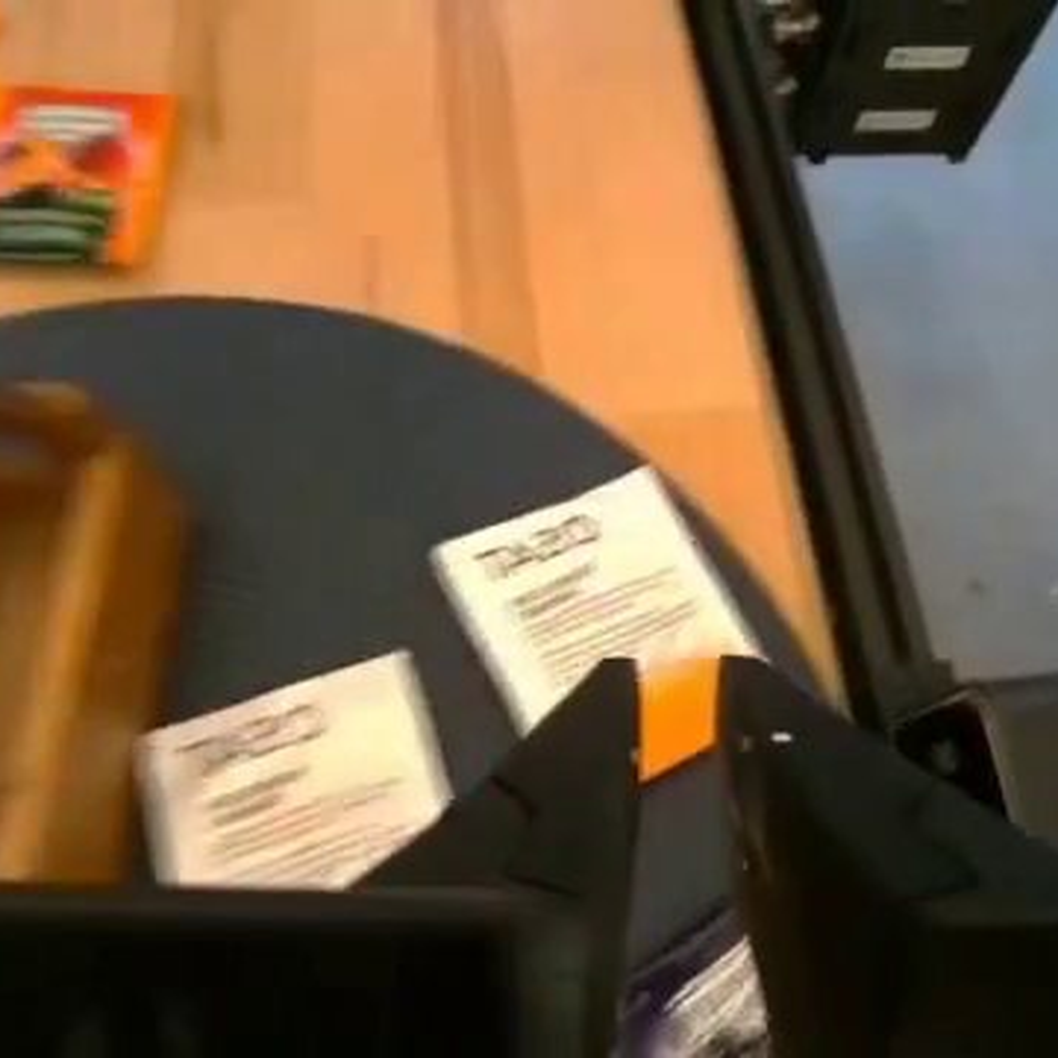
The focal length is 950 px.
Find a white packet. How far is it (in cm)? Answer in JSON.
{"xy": [586, 583], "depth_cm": 26.9}
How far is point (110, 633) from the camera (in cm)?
21.2
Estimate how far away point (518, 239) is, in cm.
31.9
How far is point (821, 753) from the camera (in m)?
0.08
